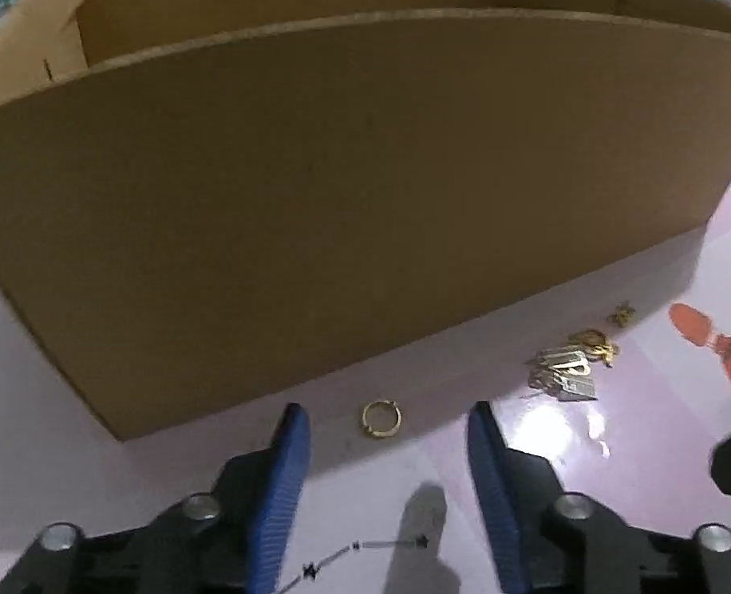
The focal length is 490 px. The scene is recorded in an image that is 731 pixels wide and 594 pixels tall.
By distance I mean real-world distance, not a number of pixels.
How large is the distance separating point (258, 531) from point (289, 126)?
0.07 metres

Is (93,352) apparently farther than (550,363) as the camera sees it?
No

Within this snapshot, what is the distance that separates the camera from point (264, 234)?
0.336ft

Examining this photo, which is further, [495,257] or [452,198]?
[495,257]

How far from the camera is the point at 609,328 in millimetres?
173

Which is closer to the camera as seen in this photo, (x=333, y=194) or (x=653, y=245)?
(x=333, y=194)

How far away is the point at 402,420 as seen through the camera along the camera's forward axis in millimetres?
149

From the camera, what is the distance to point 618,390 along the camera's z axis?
15.5 cm

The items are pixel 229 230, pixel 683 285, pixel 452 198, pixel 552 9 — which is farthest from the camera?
pixel 552 9

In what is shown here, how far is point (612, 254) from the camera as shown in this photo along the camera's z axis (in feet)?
0.62

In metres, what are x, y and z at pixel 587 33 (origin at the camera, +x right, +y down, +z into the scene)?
(0.050, -0.060, 0.092)

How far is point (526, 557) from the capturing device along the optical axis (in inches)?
2.65

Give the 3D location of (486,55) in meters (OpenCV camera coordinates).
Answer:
(0.024, -0.049, 0.088)

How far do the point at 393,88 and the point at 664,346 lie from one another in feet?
0.49

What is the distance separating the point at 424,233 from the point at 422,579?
3.67 inches

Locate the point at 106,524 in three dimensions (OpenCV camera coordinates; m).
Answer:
(-0.078, 0.067, 0.120)

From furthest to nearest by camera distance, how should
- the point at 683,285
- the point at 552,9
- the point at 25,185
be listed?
the point at 552,9, the point at 683,285, the point at 25,185

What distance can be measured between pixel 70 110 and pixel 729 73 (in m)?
0.19

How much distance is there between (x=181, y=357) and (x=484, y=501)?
0.08 metres

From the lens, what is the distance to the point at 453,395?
15.5cm

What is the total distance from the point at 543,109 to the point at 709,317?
0.460 ft

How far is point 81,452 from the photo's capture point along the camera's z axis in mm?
134

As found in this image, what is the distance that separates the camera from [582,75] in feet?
0.33
